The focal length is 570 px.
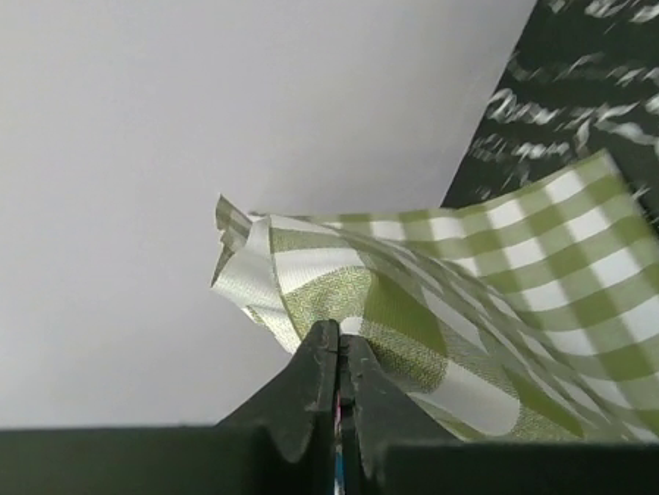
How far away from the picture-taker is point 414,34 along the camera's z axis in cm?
53.3

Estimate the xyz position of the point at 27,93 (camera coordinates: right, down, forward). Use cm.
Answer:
(-21.1, -10.7, 40.8)

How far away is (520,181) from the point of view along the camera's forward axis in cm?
52.8

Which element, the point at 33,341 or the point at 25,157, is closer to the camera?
the point at 25,157

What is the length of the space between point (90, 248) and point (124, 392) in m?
0.140

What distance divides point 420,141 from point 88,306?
34.3 cm

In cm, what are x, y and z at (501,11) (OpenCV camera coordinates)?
(17.1, -23.4, 56.9)

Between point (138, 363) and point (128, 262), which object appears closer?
point (128, 262)

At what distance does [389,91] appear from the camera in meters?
0.542

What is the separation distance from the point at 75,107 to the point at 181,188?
9.9 cm

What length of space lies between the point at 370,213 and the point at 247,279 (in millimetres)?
367

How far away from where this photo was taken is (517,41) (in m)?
0.586

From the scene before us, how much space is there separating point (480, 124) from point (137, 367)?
413 mm

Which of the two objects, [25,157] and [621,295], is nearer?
[621,295]

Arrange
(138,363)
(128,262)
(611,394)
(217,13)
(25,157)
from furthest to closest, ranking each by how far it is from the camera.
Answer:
(138,363) → (128,262) → (217,13) → (25,157) → (611,394)

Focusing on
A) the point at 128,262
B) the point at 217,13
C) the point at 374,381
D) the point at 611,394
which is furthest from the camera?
the point at 128,262

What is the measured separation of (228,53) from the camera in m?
0.462

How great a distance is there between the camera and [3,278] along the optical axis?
17.26 inches

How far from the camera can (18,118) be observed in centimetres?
41.0

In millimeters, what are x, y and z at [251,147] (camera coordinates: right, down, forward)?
(-66, -85, 497)

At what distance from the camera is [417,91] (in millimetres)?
555

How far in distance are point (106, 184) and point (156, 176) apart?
0.126 ft

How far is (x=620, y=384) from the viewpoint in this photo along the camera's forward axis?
0.320m
